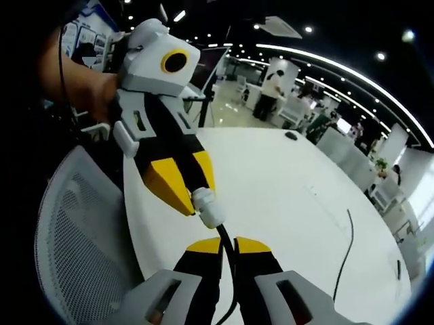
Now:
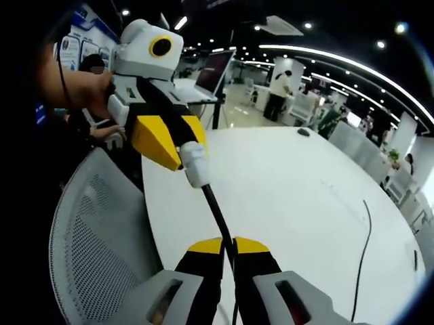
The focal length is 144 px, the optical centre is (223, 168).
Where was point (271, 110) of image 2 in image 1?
[261, 109]
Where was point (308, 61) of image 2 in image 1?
[303, 65]
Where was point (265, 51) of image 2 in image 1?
[261, 50]
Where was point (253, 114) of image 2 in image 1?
[243, 112]
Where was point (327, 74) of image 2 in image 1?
[322, 79]
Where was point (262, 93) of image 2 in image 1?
[254, 91]
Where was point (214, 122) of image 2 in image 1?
[201, 119]
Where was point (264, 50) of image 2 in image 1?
[261, 49]
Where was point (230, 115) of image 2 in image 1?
[218, 112]
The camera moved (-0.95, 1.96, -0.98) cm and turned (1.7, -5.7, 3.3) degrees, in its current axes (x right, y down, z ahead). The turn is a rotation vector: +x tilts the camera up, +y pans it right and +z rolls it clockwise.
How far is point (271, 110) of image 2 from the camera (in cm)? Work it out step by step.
Match in image 1: (261, 109)
Lens distortion: too large to triangulate
Depth by eye ≈ 331.5 cm
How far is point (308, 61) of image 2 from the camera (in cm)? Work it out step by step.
Match in image 1: (303, 65)
Lens distortion: too large to triangulate
Depth by eye ≈ 372.7 cm
